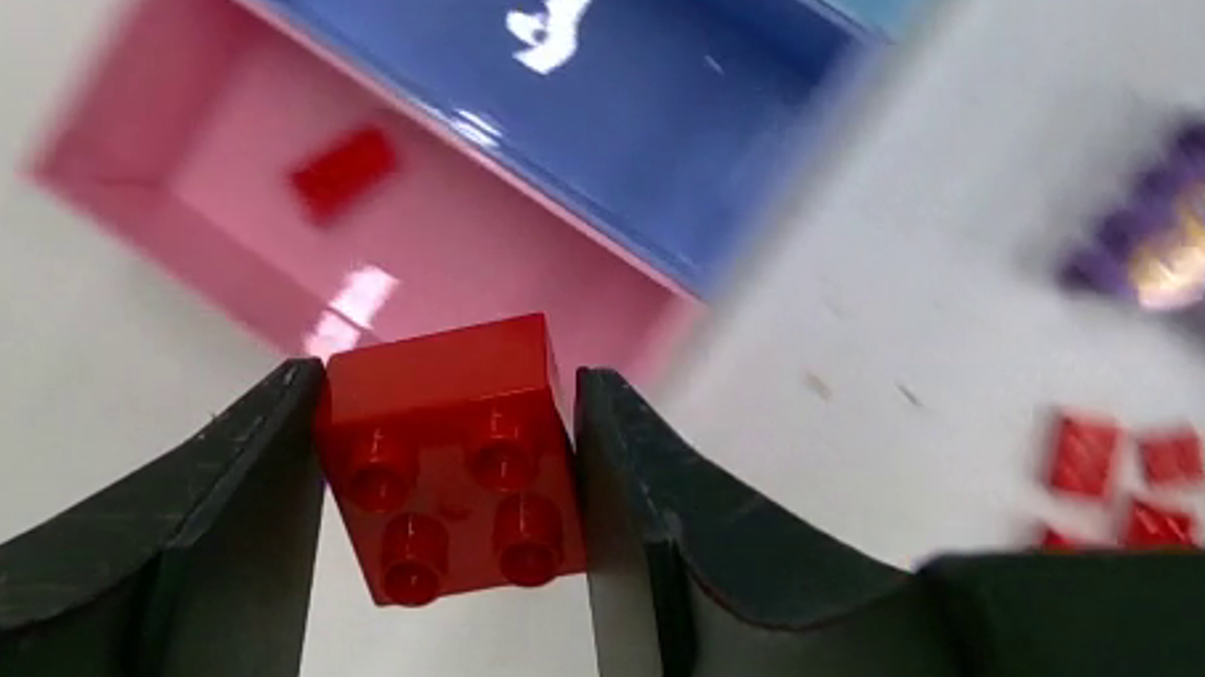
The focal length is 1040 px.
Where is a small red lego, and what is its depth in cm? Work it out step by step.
Position in the image: (1084, 442)
Endpoints: (1077, 494), (1090, 418)
Size in the image = sqrt((1090 - 1077)^2 + (494 - 418)^2) = 77 px
Physical size: about 2.3 cm
Distance from the camera = focal length * physical size / size in the image = 1040 * 2.3 / 77 = 31.1 cm
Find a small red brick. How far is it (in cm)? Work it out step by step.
Position in the image: (1155, 524)
Endpoints: (1126, 524), (1195, 524)
Size in the image = 1195 - 1126 = 69 px
Physical size: about 1.9 cm
Distance from the camera = focal length * physical size / size in the image = 1040 * 1.9 / 69 = 28.6 cm
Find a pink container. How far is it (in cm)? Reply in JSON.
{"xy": [200, 110], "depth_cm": 33.0}
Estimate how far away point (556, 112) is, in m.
0.320
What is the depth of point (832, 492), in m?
0.318
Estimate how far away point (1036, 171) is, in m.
0.305
